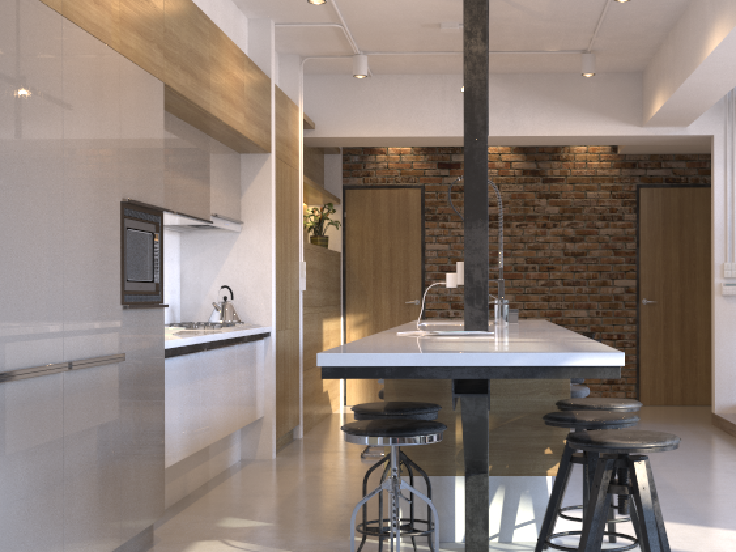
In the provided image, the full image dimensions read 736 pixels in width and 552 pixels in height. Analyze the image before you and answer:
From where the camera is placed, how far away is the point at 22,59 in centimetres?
361

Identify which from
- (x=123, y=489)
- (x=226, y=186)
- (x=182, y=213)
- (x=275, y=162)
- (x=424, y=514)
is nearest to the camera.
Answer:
(x=123, y=489)

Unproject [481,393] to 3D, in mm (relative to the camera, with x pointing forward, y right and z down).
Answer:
(3153, 311, 320)

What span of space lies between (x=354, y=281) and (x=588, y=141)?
9.15 ft

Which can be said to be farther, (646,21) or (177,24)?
(646,21)

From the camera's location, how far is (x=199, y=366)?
593 centimetres

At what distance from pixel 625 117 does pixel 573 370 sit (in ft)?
21.7

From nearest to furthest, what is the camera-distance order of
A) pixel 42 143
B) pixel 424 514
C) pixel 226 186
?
pixel 42 143
pixel 424 514
pixel 226 186

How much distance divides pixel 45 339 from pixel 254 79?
362cm

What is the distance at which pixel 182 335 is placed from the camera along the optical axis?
5.85 m

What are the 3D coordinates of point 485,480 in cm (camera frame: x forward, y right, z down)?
(474, 48, 84)

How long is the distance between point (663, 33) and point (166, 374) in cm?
443

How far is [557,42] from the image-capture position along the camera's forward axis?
822cm

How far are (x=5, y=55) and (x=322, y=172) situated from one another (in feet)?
24.9

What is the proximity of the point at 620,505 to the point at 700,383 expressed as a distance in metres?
7.77

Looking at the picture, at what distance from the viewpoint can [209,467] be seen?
22.2 feet

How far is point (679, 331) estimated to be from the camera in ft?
35.8

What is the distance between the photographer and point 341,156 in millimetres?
11274

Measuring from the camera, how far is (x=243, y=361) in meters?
6.99

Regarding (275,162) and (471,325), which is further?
(275,162)

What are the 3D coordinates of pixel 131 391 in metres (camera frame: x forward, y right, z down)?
(4.65, -0.93, 0.46)

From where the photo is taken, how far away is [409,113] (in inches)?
373

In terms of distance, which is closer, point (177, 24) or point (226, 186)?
point (177, 24)
